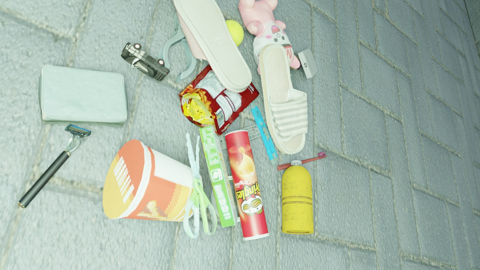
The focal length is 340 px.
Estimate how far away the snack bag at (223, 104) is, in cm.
75.2
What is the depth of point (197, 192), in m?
0.547
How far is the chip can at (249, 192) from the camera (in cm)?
69.6
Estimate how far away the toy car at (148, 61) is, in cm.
65.9
